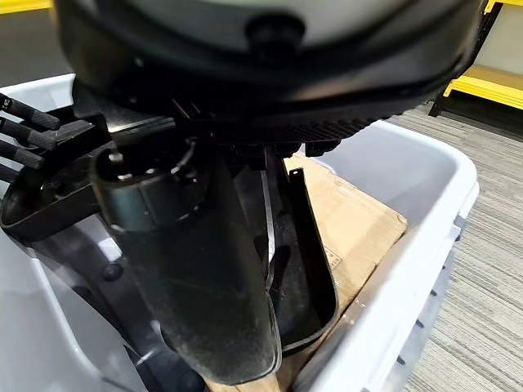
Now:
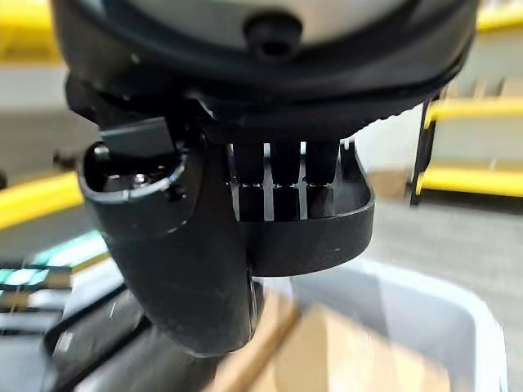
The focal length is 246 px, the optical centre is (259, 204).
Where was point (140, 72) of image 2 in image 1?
on the gripper
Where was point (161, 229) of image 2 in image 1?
on the gripper
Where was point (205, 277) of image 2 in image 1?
on the gripper
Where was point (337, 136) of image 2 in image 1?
on the gripper
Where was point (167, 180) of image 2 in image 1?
moved
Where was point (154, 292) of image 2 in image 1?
on the gripper
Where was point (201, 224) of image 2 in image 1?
on the gripper
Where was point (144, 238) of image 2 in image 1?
on the gripper
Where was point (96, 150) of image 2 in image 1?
on the gripper
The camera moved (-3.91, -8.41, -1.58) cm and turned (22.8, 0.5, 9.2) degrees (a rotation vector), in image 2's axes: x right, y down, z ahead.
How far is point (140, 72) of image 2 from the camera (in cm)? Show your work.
Same point in image 1: it moves with the camera, so can't triangulate
Depth by eye ≈ 5.2 cm
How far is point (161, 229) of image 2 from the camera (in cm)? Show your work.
Same point in image 1: it moves with the camera, so can't triangulate
Depth by eye ≈ 6.4 cm
